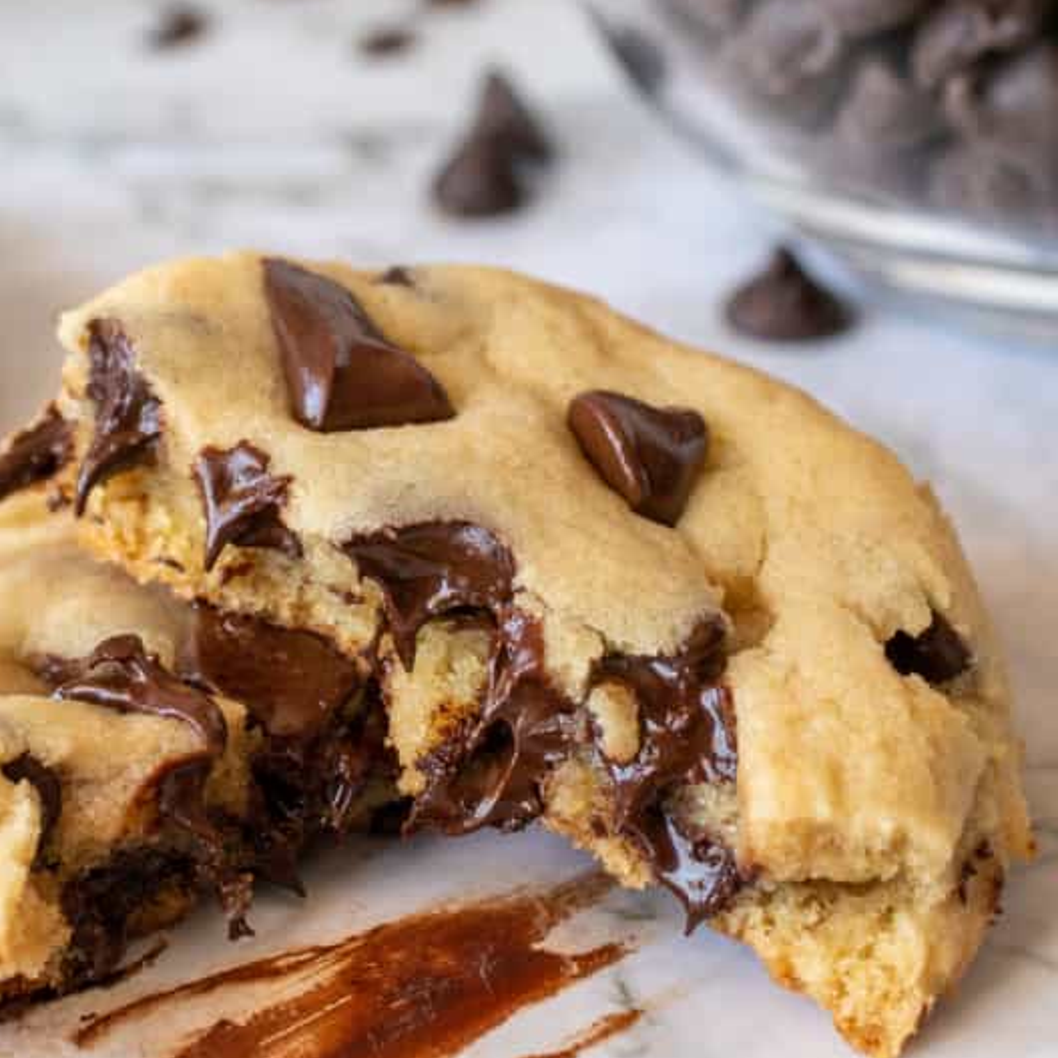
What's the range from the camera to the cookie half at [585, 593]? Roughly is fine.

27cm

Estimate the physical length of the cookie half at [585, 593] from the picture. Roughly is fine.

7cm

